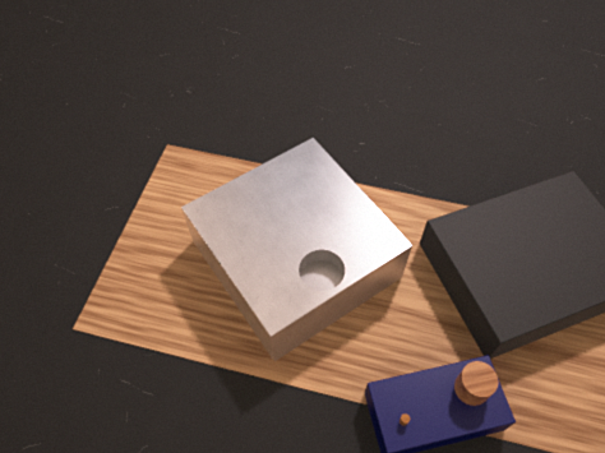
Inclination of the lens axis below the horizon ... 58°
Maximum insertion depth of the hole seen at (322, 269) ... 2 centimetres
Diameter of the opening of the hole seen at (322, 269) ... 4 centimetres
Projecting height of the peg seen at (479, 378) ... 2 centimetres
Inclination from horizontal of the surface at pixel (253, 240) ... 0°
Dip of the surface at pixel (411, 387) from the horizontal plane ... 0°
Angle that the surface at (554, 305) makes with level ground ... 0°
